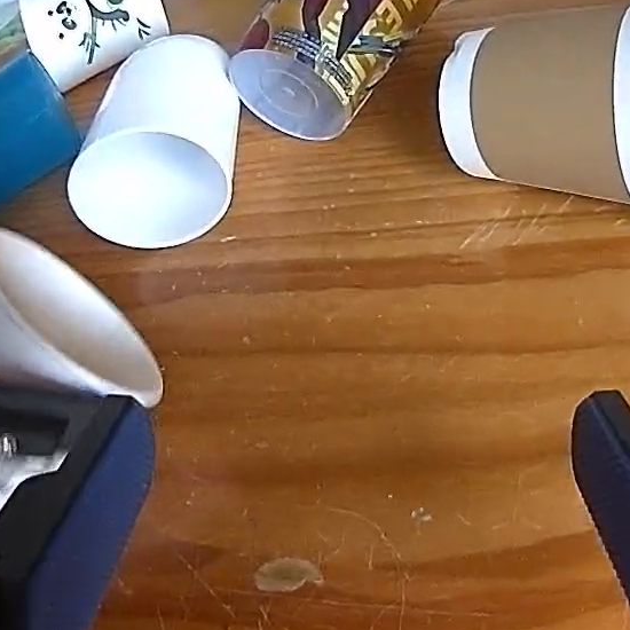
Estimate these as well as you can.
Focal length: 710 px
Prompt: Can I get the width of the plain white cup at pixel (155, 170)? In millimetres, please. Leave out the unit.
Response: 57

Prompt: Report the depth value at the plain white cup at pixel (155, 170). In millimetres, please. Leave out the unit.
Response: 260

